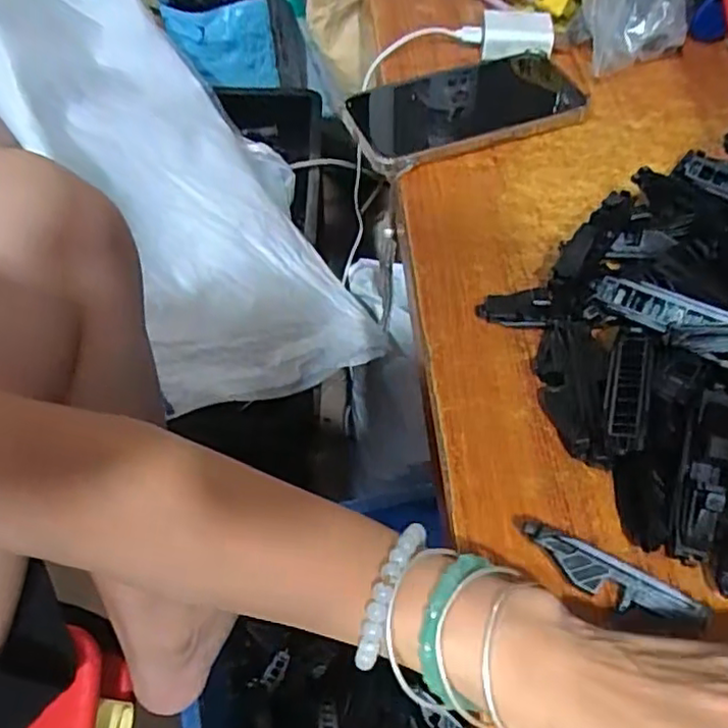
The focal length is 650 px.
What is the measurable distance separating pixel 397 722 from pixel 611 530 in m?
0.47

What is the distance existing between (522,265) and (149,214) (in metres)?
0.42

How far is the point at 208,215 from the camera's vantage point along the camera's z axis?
0.71 meters

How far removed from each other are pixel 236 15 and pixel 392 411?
1.938ft

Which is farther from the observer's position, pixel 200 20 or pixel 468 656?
pixel 200 20

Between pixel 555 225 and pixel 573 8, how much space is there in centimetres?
25.7

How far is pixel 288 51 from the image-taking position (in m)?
1.10

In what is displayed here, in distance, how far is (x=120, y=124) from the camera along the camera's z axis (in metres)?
0.73

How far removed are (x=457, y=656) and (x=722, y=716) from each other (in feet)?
0.28

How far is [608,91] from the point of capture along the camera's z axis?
49.5 cm

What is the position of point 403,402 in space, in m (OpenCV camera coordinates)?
(0.051, 0.051, 0.838)

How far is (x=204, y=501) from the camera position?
25.3 centimetres

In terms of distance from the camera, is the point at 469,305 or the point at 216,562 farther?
the point at 469,305

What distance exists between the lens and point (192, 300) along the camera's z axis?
63.3 cm

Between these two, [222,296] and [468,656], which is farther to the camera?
[222,296]

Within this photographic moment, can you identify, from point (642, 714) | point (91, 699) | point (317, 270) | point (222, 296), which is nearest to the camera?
point (642, 714)

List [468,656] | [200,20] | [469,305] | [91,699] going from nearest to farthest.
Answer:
[468,656] → [469,305] → [91,699] → [200,20]

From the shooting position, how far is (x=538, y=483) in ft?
1.02

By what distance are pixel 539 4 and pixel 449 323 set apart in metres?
0.34

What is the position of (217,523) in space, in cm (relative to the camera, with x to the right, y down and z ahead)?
(-5.7, 6.2, 24.9)

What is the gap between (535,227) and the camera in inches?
16.41

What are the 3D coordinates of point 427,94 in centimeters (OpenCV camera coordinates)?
(6.8, -28.3, 70.5)

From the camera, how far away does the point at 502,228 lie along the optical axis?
0.42m
